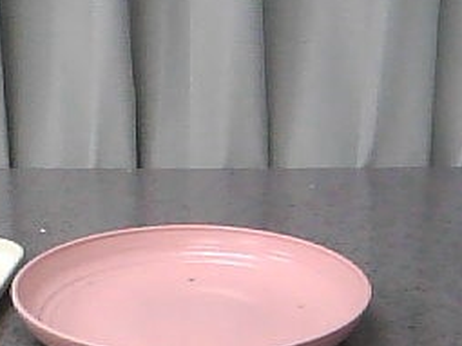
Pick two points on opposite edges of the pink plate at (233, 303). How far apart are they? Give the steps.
True span ≈ 18.9 cm
Edge pixels: (15, 303), (368, 303)
Span in the image = 368 - 15 = 353 px
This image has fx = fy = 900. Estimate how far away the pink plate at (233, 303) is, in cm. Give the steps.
Distance from the camera = focal length × true span / span in the image = 900 × 18.9 / 353 = 48.2 cm
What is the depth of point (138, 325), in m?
0.50
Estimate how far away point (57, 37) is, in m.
0.87
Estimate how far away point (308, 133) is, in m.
0.89
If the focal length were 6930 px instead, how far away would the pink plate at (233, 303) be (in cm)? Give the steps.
Distance from the camera = focal length × true span / span in the image = 6930 × 18.9 / 353 = 371.0 cm
